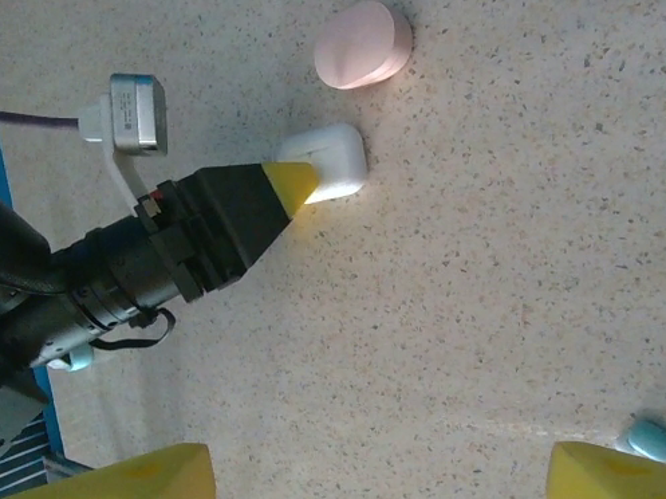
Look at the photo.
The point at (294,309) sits 0.396 m from the camera.
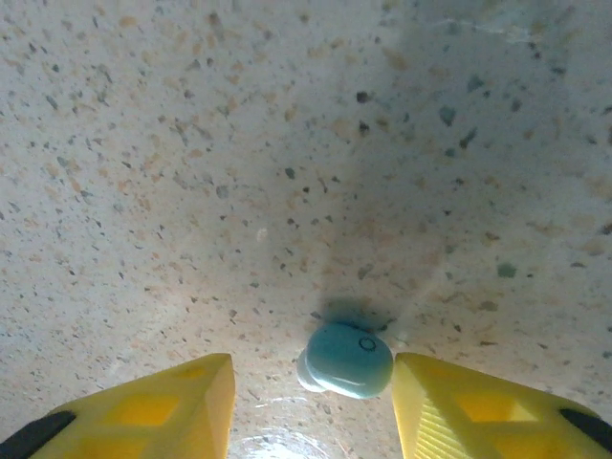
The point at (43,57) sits 0.079 m from the camera.
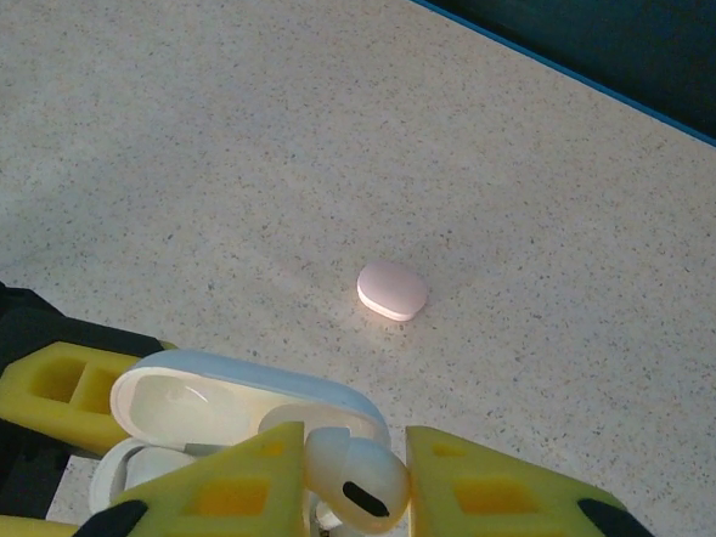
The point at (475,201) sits 0.461 m from the camera.
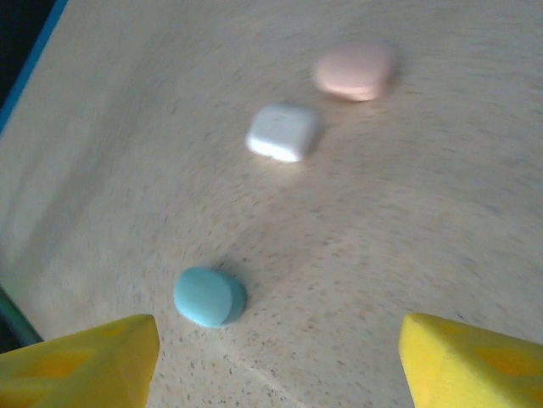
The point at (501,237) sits 0.197 m from the camera.
